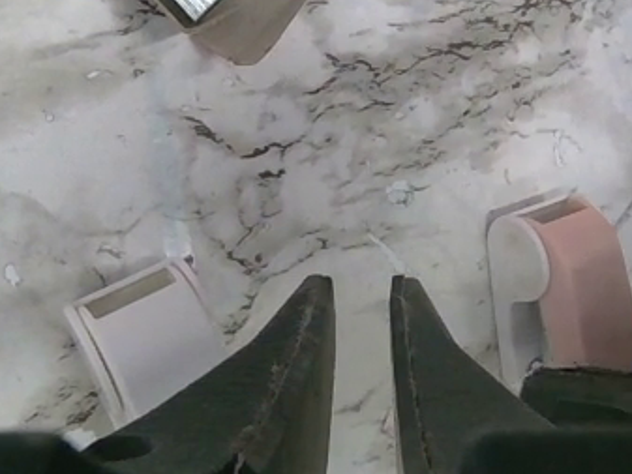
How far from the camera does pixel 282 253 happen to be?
8.36 inches

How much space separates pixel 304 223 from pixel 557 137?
0.290 ft

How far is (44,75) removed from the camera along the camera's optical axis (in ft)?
0.585

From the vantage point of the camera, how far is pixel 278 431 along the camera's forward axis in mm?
81

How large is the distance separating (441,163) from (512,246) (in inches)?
1.26

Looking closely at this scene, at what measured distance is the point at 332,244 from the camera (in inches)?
8.59

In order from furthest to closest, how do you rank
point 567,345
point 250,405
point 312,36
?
point 567,345
point 312,36
point 250,405

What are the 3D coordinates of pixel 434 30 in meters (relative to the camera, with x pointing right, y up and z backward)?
(0.033, 0.057, -0.218)

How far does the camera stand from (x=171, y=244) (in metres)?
0.199

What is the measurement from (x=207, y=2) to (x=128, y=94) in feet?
0.089

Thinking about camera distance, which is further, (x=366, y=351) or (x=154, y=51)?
(x=366, y=351)

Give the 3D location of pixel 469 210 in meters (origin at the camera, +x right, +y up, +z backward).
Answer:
(0.046, 0.008, -0.236)

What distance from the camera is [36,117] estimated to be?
179mm

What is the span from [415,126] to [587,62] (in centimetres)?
6.7

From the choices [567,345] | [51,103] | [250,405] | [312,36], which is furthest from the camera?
[567,345]

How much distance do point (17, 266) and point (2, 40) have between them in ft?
0.160

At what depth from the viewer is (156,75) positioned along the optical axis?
188 mm

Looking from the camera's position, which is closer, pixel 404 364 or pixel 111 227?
pixel 404 364

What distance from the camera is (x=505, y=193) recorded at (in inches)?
9.47

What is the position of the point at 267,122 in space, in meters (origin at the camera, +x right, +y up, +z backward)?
(-0.012, 0.029, -0.203)

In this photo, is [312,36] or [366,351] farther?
[366,351]

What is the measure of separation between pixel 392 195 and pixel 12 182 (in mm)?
96

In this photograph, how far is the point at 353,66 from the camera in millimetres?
210
